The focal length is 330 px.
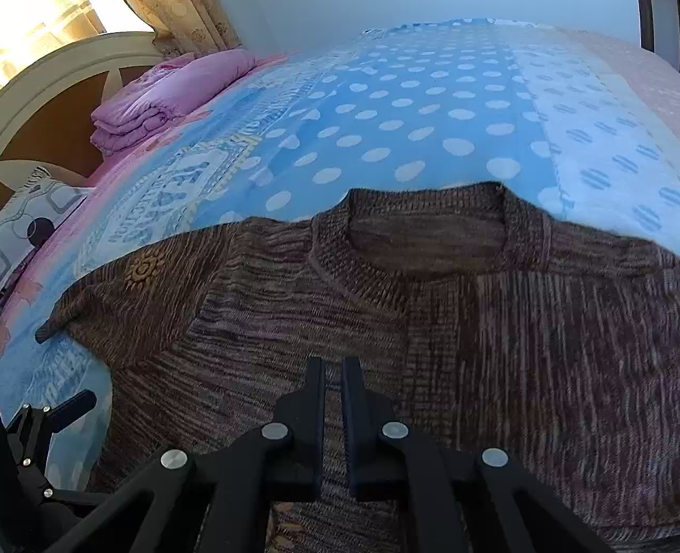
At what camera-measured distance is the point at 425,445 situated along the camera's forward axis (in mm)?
68

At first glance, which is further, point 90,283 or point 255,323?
point 90,283

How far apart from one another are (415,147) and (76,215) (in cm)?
74.5

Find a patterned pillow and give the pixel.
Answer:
(9, 257)

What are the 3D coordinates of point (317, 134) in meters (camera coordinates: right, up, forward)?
(-0.029, 0.187, 0.396)

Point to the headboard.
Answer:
[33, 98]

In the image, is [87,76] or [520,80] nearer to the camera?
[520,80]

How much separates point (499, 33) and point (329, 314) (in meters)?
0.918

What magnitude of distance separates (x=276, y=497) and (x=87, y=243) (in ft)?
1.877

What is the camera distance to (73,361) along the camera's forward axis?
25.1 centimetres

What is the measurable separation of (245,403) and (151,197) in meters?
0.420

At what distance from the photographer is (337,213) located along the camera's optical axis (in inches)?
10.06

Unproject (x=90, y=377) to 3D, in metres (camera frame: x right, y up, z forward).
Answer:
(-0.238, -0.096, 0.231)

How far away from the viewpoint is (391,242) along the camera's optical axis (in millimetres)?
224

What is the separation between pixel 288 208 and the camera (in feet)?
0.990

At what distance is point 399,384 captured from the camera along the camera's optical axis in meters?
0.156

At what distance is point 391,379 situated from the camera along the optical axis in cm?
15.9

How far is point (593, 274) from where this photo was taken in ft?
0.491

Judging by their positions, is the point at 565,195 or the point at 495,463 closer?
the point at 495,463
